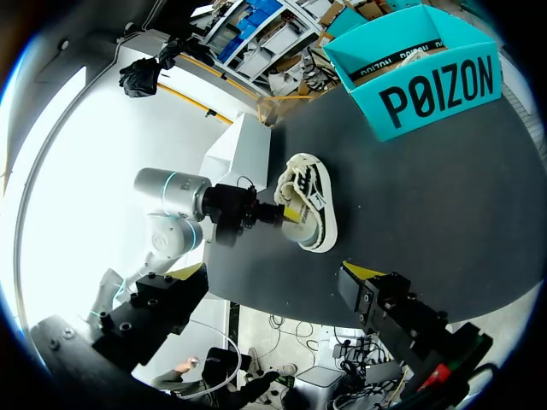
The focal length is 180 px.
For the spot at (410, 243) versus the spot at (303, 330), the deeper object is the spot at (303, 330).
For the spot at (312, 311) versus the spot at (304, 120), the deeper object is the spot at (304, 120).
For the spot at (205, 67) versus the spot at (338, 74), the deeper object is the spot at (205, 67).
